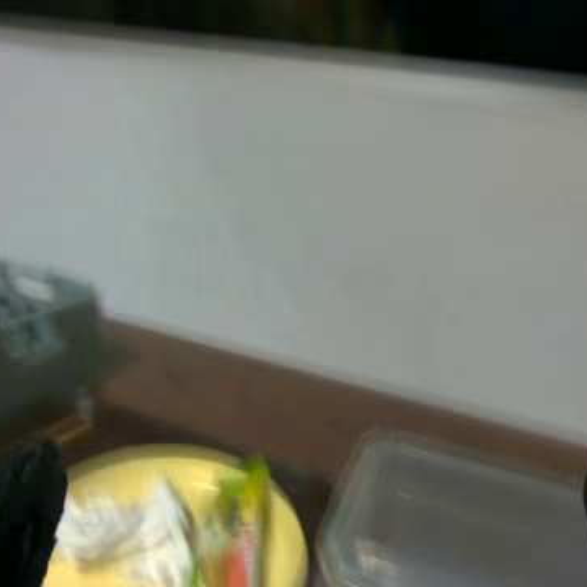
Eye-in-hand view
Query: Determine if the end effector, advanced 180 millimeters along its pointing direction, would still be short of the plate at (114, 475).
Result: yes
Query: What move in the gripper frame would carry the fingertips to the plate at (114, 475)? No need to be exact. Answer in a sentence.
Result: Using the gripper's own axes, the move from the fingertips to the plate at (114, 475) is 0.16 meters to the left, 0.23 meters down and 0.24 meters forward.
